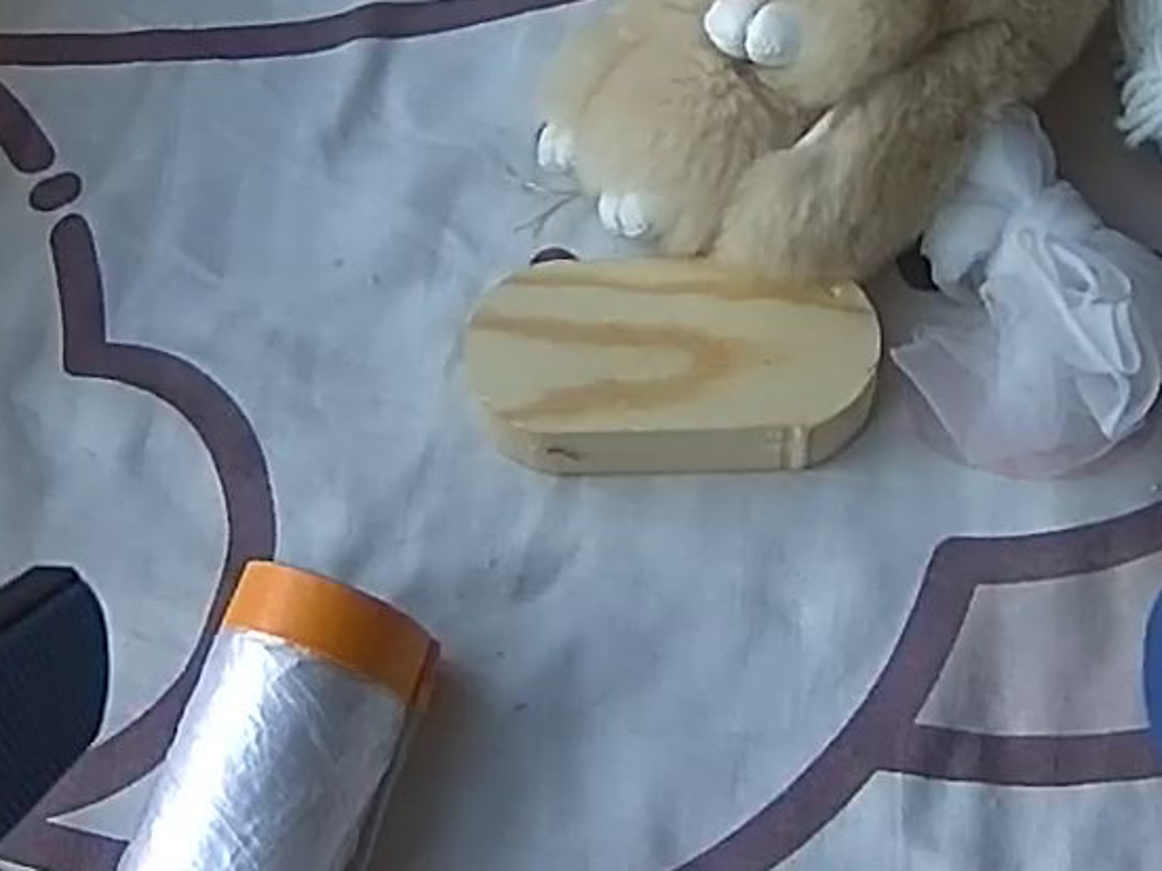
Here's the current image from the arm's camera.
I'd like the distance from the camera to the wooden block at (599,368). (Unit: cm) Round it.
I'd say 35 cm.

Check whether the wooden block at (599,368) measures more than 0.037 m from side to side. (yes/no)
yes

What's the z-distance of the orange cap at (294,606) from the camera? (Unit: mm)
The orange cap at (294,606) sits about 307 mm away.

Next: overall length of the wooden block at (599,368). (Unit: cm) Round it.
9 cm, roughly.

